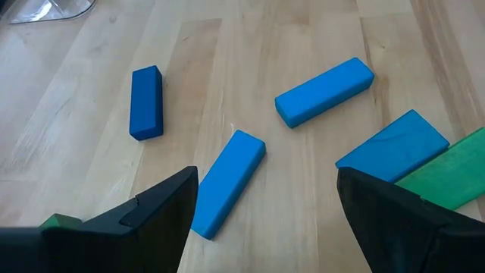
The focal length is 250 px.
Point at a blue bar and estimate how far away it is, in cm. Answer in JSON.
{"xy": [231, 183], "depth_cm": 16.6}
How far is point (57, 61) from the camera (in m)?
0.289
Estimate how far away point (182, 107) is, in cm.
22.3
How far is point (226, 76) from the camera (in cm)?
23.0
